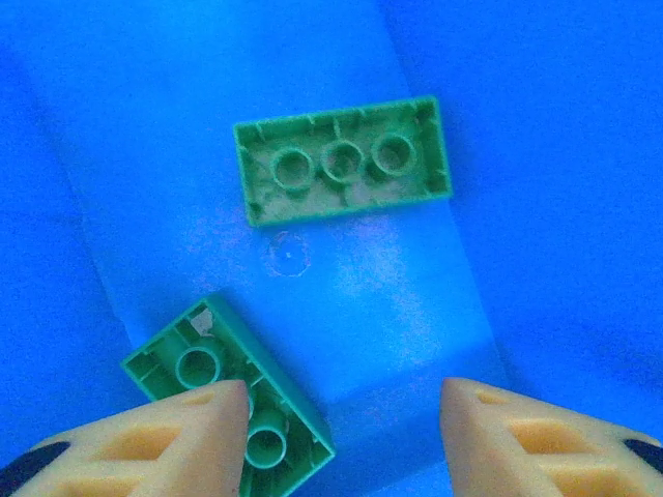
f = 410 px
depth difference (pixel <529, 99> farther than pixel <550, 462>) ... 0.040 m
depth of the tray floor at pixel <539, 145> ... 0.099 m
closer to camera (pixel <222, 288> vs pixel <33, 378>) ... Pixel <33, 378>
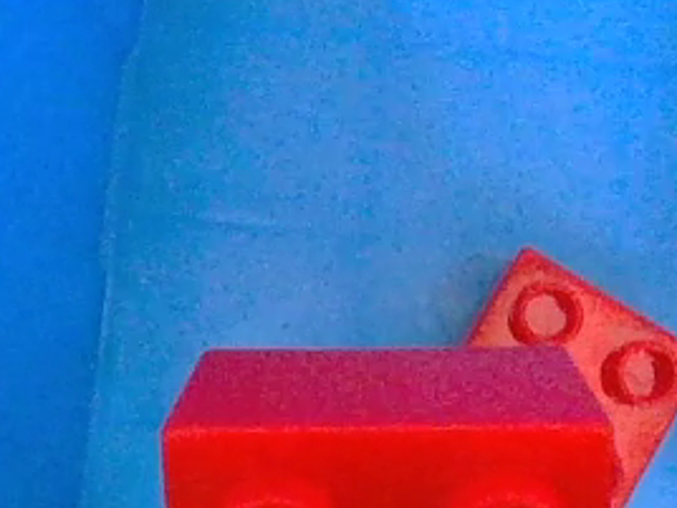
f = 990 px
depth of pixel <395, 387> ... 0.074 m
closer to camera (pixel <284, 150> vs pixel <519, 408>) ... Pixel <519, 408>
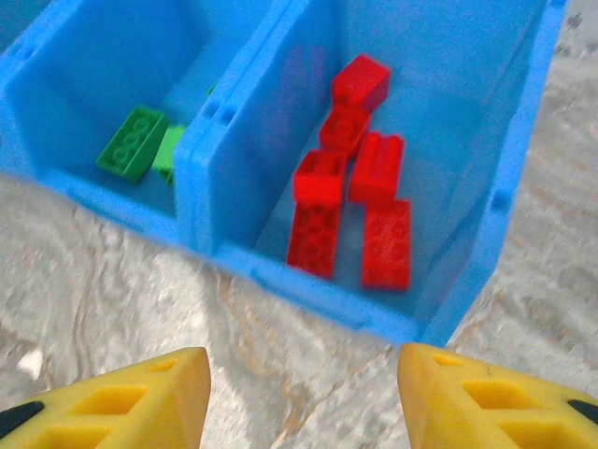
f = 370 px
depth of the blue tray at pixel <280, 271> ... 0.216 m
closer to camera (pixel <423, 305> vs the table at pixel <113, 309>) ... Pixel <423, 305>
